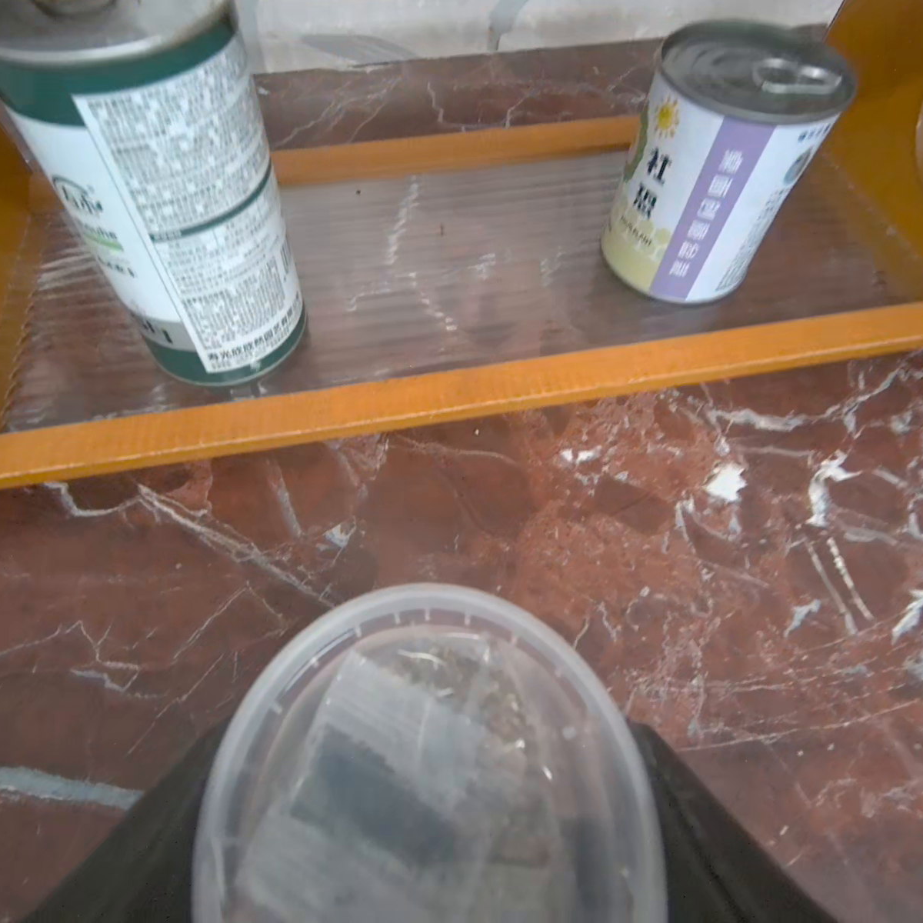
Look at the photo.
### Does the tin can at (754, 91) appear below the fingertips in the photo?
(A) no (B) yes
(A)

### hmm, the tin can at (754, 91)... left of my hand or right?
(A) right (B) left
(A)

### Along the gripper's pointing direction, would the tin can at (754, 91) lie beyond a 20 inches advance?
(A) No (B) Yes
(A)

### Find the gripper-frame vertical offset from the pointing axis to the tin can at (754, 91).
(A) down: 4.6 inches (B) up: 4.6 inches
(B)

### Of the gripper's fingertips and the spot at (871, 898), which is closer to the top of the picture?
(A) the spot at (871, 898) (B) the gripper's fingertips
(B)

